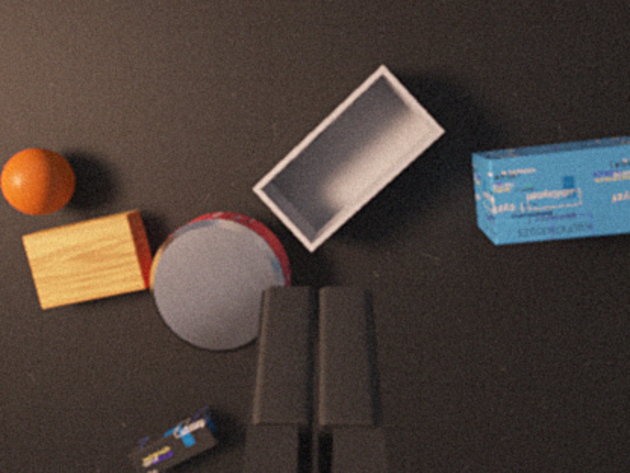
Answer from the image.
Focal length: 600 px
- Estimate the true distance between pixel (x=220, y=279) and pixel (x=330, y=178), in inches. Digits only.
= 3.7
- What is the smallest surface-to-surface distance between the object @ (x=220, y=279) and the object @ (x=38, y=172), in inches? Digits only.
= 2.7
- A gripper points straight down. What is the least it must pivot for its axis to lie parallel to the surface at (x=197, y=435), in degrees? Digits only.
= 90
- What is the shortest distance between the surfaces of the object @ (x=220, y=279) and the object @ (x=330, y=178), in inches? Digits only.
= 0.7
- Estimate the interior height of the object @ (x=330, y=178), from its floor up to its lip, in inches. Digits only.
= 1.5
